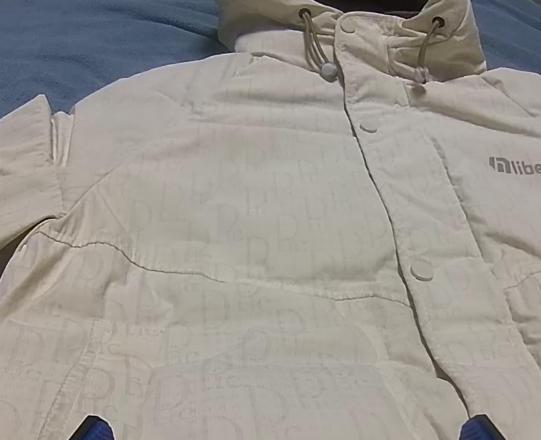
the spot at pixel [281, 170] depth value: 300 mm
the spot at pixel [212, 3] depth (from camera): 565 mm
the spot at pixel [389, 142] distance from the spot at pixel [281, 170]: 96 mm
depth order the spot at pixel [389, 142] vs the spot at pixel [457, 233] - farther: the spot at pixel [389, 142]
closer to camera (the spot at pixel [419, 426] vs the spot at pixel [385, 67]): the spot at pixel [419, 426]
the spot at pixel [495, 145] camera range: 327 mm
